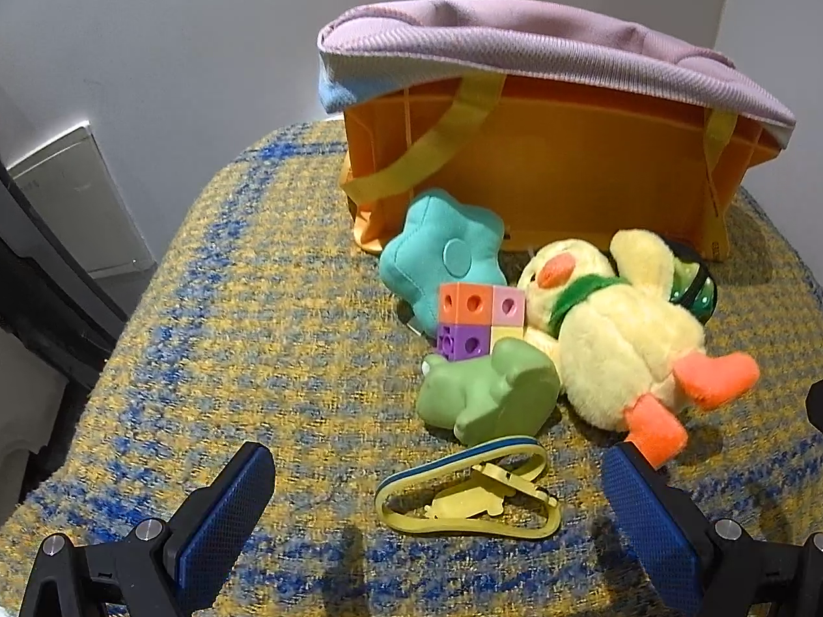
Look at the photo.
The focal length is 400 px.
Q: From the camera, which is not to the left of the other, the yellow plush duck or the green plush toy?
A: the yellow plush duck
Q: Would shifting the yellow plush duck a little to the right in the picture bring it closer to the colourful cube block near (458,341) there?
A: no
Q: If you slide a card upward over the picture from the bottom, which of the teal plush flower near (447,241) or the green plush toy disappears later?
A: the teal plush flower
